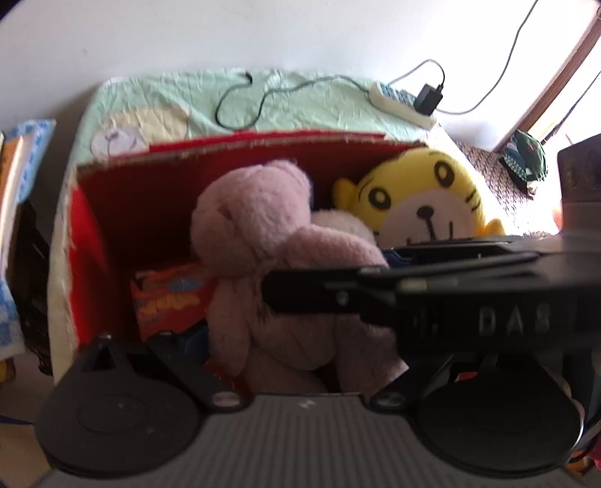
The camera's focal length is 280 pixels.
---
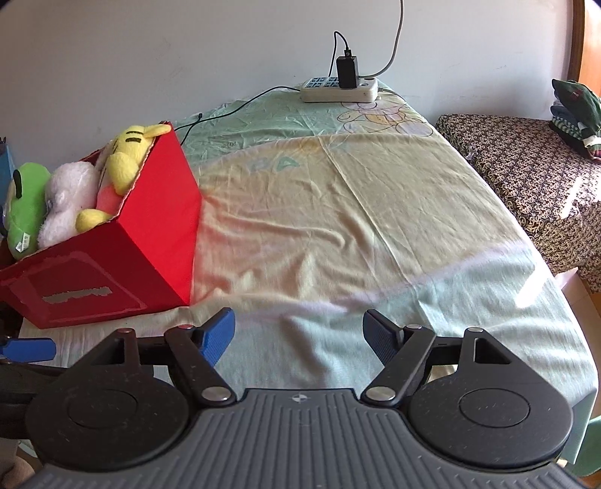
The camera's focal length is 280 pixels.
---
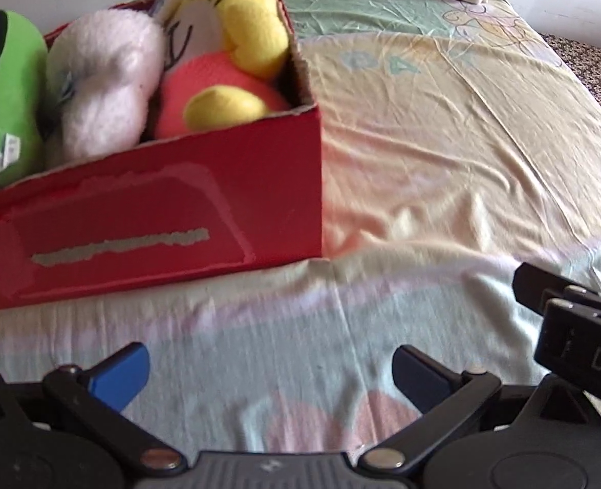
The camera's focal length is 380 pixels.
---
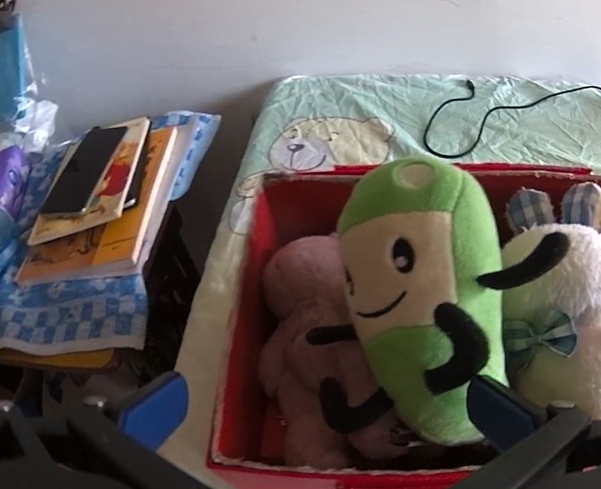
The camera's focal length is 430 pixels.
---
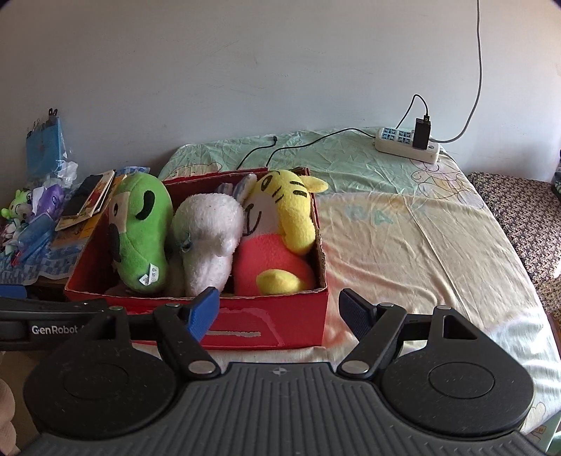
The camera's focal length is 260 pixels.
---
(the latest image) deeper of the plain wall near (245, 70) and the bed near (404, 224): the plain wall
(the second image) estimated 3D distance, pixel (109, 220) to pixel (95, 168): 132 millimetres
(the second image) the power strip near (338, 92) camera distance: 524 millimetres
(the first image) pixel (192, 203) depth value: 179 millimetres
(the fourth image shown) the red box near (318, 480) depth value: 160 millimetres
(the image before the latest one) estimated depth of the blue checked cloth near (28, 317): 418 millimetres
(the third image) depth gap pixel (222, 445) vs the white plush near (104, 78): 41 millimetres
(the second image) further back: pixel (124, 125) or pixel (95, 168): pixel (124, 125)
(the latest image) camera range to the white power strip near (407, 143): 562 millimetres
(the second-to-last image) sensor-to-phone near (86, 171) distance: 508 millimetres
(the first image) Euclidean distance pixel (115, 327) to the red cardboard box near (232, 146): 134 millimetres
